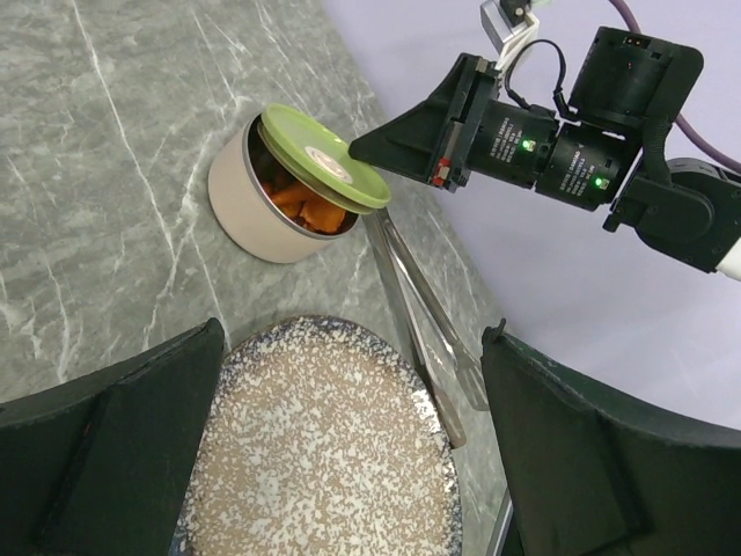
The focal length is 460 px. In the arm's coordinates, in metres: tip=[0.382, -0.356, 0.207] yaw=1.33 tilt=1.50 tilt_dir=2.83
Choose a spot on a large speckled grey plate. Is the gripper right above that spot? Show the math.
Large speckled grey plate: at (325, 458)
Spot straight below the gripper: (136, 434)
Error right in the picture ≈ 0.140 m
Error up in the picture ≈ 0.010 m, after correcting for the viewing angle (in raw pixels, the point is below the landing spot)
Picture right, in the arm's axes = (cos(yaw), sin(yaw)) = (cos(1.33), sin(1.33)) = (0.238, 0.971)
Picture up, in the arm's axes = (-sin(yaw), cos(yaw)) = (-0.971, 0.238)
Move = error right × picture right + error up × picture up = 0.140 × (0.238, 0.971) + 0.010 × (-0.971, 0.238) = (0.024, 0.138) m
Goal = tip + move = (0.382, -0.356) + (0.024, 0.138) = (0.406, -0.218) m
Length of the move = √(0.024² + 0.138²) = 0.140 m
Lined up (within 0.02 m)? 0.140 ≥ 0.02, so no
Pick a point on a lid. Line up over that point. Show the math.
Lid: at (313, 153)
Spot straight below the gripper: (136, 434)
Error right in the picture ≈ 0.038 m
Error up in the picture ≈ 0.196 m
Picture right, in the arm's axes = (cos(yaw), sin(yaw)) = (cos(1.33), sin(1.33)) = (0.238, 0.971)
Picture up, in the arm's axes = (-sin(yaw), cos(yaw)) = (-0.971, 0.238)
Move = error right × picture right + error up × picture up = 0.038 × (0.238, 0.971) + 0.196 × (-0.971, 0.238) = (-0.181, 0.084) m
Goal = tip + move = (0.382, -0.356) + (-0.181, 0.084) = (0.201, -0.272) m
Length of the move = √((-0.181)² + 0.084²) = 0.200 m
Lined up already (within 0.02 m)? 0.200 ≥ 0.02, so no
